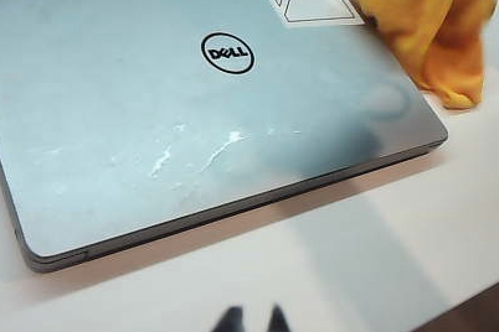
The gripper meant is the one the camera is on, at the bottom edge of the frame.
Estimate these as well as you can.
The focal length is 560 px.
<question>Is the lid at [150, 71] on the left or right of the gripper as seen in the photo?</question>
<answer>left</answer>
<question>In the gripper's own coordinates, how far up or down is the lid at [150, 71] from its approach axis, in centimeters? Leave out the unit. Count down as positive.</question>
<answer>8.1</answer>
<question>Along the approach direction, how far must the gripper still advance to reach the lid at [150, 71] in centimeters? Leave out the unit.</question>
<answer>27.0</answer>
